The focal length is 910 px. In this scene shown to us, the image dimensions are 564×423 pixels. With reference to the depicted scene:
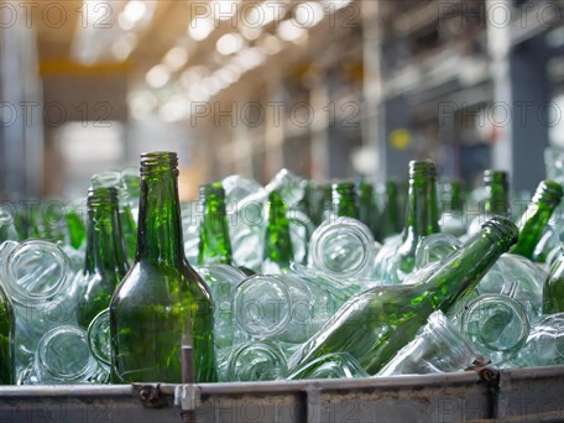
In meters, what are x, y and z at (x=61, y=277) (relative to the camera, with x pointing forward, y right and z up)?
(1.15, -0.28, -0.08)

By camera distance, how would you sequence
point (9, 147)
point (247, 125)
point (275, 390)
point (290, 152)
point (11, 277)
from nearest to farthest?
1. point (275, 390)
2. point (11, 277)
3. point (9, 147)
4. point (290, 152)
5. point (247, 125)

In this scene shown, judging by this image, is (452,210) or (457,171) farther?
(457,171)

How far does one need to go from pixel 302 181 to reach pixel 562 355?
93 cm

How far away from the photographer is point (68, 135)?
27.4m

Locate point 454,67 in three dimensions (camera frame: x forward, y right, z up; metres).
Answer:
(6.55, 1.25, 1.04)

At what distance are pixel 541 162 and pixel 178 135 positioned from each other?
2278 centimetres

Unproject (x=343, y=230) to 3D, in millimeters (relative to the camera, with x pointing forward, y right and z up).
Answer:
(1208, 81, -25)

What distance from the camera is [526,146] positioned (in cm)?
508

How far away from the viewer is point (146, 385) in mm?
759

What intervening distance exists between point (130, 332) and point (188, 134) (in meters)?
26.0

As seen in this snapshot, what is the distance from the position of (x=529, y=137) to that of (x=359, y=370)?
4457 millimetres

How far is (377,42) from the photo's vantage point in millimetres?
8522

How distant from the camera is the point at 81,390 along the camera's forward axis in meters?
0.76

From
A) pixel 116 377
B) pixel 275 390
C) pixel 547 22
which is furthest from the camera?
pixel 547 22

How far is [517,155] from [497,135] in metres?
0.47

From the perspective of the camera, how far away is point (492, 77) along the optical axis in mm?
5714

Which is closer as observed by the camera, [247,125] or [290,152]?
[290,152]

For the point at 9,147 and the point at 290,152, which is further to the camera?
the point at 290,152

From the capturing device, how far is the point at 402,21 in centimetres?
866

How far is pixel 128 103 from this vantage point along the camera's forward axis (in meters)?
8.02

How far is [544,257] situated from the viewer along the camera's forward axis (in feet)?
4.82

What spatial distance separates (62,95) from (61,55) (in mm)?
5023
